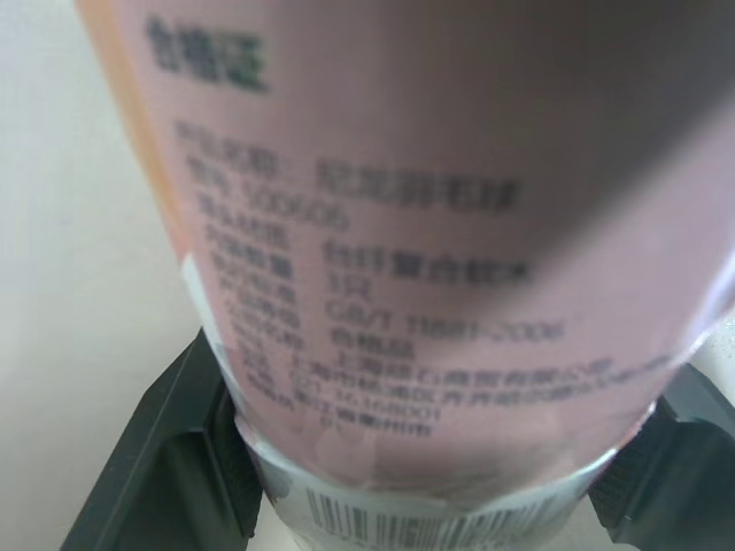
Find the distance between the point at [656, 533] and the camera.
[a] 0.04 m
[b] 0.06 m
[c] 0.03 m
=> [b]
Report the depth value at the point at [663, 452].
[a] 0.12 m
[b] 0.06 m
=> [b]
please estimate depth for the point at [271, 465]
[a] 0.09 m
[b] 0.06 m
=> [b]
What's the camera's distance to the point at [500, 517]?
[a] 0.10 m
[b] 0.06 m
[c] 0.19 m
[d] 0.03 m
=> [b]
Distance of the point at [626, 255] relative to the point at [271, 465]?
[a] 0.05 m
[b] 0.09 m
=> [a]
